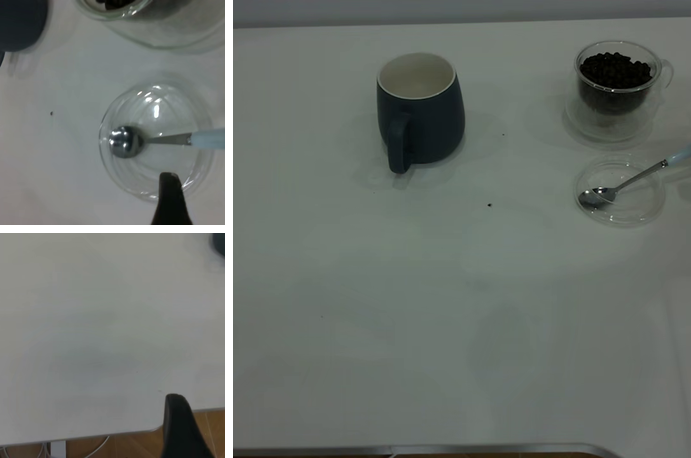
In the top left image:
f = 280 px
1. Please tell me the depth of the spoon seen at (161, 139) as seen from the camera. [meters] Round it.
0.21 m
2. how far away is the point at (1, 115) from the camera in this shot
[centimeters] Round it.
36 cm
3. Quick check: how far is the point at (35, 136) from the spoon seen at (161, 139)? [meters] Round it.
0.16 m
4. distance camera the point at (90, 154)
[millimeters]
261 mm
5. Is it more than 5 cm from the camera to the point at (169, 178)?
yes
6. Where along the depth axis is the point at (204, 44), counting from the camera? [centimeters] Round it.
19 cm
